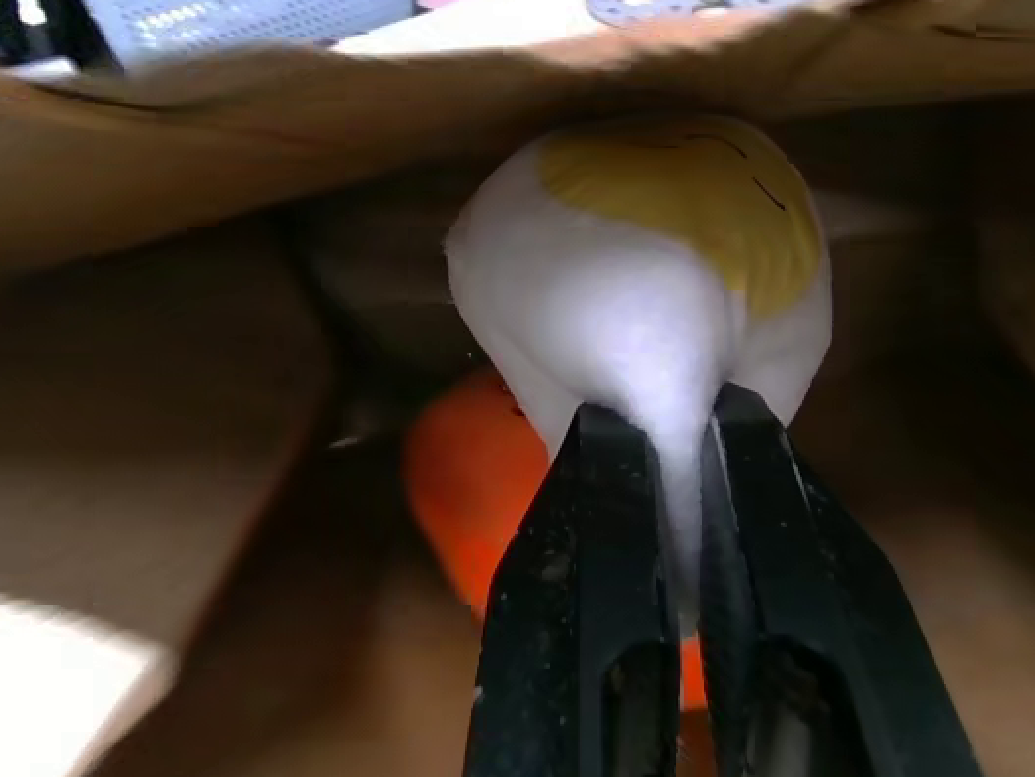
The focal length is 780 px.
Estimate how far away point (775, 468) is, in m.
0.074
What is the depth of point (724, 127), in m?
0.108
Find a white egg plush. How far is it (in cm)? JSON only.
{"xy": [639, 263], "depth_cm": 8.8}
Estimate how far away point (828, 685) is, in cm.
6.0
